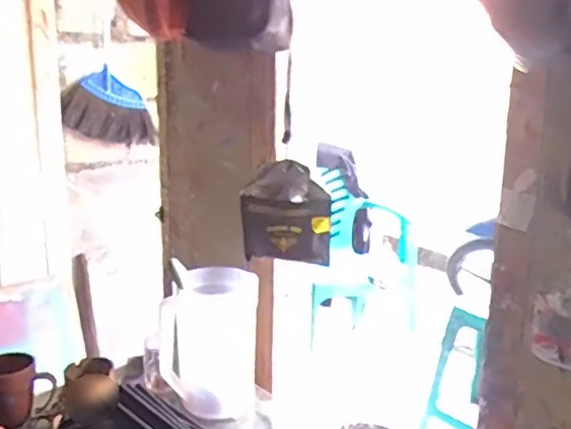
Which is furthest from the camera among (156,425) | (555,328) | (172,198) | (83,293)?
(83,293)

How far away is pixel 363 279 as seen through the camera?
9.022 feet

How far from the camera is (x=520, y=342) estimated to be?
2.279 ft

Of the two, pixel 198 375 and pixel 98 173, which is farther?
pixel 98 173

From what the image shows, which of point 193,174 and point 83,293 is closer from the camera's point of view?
point 193,174

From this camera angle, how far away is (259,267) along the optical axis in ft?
3.320

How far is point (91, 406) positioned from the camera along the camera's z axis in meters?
0.966

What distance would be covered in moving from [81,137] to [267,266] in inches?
58.94

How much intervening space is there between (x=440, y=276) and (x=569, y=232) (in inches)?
84.27

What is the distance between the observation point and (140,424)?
83.2 cm

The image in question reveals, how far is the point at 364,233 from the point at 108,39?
4.697 ft

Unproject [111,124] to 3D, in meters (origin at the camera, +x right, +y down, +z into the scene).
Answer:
(-0.685, -0.354, 2.322)

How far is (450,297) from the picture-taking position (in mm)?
2621

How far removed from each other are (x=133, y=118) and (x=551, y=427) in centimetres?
204.7

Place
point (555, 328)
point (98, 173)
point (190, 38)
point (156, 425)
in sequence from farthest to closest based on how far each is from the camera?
point (98, 173)
point (190, 38)
point (156, 425)
point (555, 328)

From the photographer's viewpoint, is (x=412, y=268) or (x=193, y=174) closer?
(x=193, y=174)

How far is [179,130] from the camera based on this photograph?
126.5cm

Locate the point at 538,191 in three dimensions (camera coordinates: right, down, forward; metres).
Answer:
(0.276, -0.025, 0.647)

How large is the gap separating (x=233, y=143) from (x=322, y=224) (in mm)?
224

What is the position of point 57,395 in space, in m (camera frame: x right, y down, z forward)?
(-0.370, 0.293, 0.960)

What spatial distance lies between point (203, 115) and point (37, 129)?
142.6cm

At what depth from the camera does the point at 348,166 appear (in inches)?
112.80

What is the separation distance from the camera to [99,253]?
2.215 metres
